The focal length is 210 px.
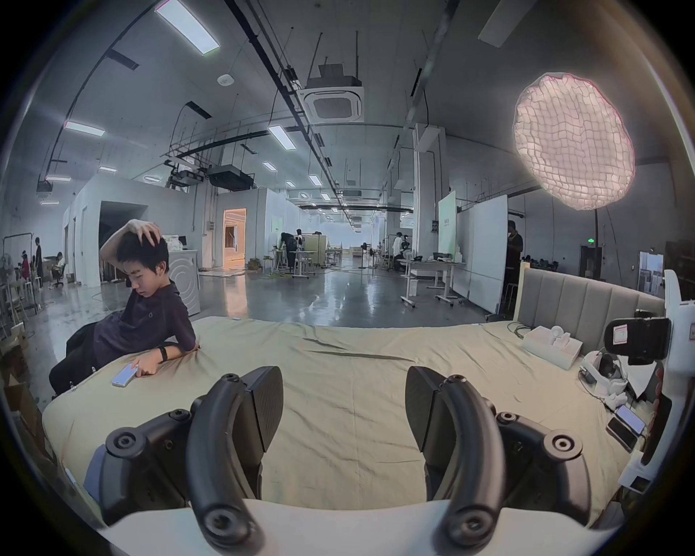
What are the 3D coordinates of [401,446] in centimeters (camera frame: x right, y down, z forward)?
(11.6, 35.9, 33.5)

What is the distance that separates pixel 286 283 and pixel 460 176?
6.455 m

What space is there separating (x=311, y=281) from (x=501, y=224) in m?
4.284

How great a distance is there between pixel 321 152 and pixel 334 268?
13.414 feet

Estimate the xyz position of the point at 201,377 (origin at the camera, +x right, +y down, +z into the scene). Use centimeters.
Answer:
(-46.9, 31.6, 50.4)

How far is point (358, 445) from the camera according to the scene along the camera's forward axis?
1.121ft

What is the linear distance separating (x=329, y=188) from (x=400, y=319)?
628.0 cm

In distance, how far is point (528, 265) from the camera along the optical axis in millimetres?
980

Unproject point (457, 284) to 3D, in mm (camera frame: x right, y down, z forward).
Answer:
(2324, 122, 3962)

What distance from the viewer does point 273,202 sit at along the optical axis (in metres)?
6.818

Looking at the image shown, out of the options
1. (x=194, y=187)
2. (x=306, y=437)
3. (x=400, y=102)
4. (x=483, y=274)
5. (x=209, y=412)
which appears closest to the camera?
(x=209, y=412)

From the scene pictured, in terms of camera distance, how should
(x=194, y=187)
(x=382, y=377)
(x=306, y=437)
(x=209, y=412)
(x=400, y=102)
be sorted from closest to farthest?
(x=209, y=412)
(x=306, y=437)
(x=382, y=377)
(x=400, y=102)
(x=194, y=187)

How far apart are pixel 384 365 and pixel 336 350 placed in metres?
0.206

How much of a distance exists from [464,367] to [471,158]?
7545mm

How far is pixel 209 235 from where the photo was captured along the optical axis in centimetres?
630.5

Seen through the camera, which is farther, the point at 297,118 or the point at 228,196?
the point at 228,196

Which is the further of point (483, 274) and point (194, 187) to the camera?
point (194, 187)

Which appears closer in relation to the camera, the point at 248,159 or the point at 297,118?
the point at 297,118

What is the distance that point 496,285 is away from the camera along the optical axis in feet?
8.201

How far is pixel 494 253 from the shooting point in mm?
2578

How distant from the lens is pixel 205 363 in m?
0.583

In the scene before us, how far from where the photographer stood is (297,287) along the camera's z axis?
172.73 inches

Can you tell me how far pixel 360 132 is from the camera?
558.8cm
